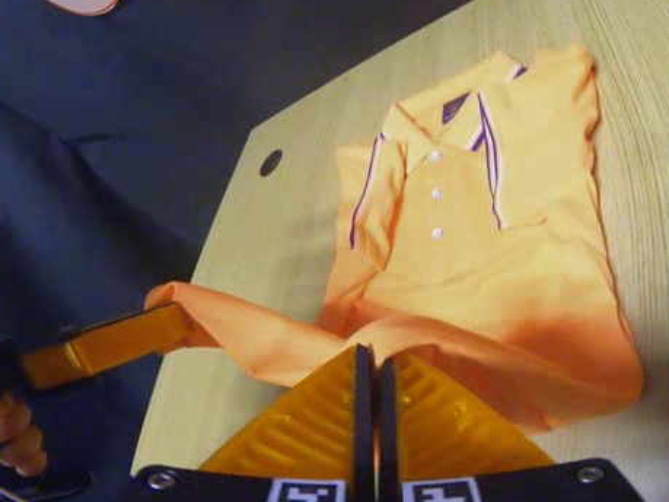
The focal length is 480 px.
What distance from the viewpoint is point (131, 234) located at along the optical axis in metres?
1.11

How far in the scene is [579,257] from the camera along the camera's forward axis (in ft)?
0.88

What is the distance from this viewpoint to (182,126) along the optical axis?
0.88 metres

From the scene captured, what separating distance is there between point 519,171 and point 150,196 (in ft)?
2.95

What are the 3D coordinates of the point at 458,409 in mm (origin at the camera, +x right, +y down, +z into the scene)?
(31, 48, 114)

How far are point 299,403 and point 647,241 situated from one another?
0.785ft

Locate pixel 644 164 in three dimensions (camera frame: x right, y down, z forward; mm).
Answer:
(211, -57, 265)

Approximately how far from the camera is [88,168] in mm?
926

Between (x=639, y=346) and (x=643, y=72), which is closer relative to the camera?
(x=639, y=346)

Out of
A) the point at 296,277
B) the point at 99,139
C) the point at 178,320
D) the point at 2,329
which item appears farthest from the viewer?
the point at 2,329

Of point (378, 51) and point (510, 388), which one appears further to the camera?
point (378, 51)

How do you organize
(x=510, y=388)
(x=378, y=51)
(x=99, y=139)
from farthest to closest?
1. (x=99, y=139)
2. (x=378, y=51)
3. (x=510, y=388)

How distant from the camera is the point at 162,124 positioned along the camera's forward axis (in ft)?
2.83

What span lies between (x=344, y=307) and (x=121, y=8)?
2.008 ft

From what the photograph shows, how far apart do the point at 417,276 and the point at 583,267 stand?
0.14 m

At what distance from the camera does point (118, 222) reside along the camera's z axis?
1.08 meters

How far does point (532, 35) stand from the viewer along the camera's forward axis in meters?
0.40

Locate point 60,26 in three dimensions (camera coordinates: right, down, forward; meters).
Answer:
(-0.495, -0.408, 0.633)

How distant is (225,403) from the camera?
505mm

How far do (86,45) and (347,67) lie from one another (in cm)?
47.7

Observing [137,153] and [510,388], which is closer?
[510,388]

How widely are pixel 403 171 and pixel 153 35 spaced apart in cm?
51.4

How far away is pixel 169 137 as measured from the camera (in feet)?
2.94
